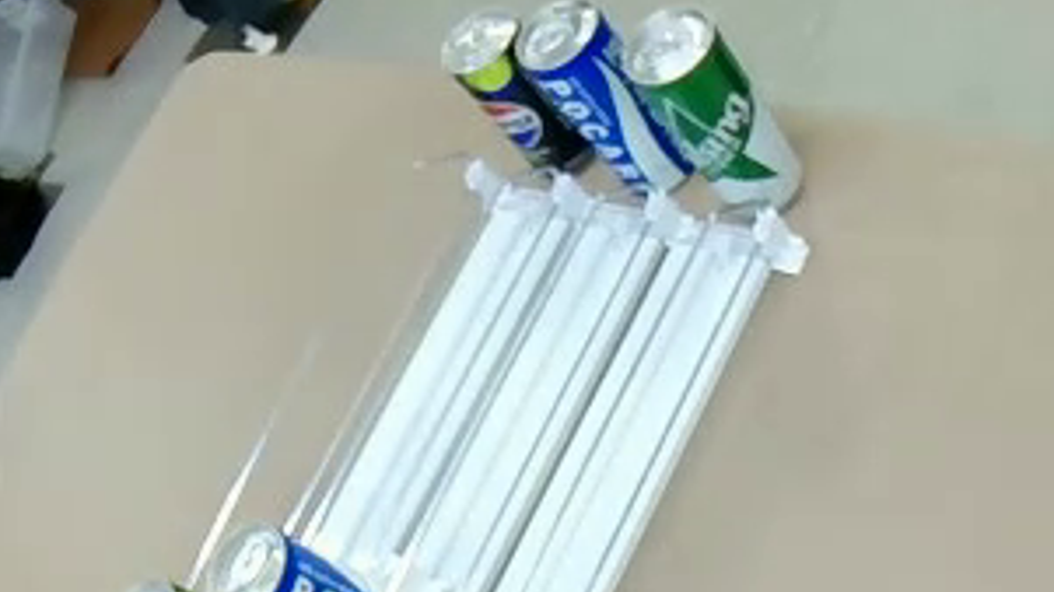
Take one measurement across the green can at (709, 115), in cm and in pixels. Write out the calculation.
Physical size ≈ 4.8 cm
Opposite edges: (675, 138), (751, 88)
Apparent size = √((751 − 675)² + (138 − 88)²) = 91 px
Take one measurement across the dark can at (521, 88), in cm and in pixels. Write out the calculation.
Physical size ≈ 12.0 cm
Opposite edges: (461, 21), (587, 162)
Apparent size = √((587 − 461)² + (162 − 21)²) = 189 px
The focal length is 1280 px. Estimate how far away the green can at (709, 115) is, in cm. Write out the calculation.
Distance from the camera = focal length × physical size ÷ apparent size = 1280 × 4.8 ÷ 91 = 67.5 cm
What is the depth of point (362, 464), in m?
0.792
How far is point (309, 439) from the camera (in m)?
0.840
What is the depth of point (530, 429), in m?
0.736
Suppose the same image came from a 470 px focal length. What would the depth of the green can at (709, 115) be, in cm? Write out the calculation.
Distance from the camera = focal length × physical size ÷ apparent size = 470 × 4.8 ÷ 91 = 24.8 cm
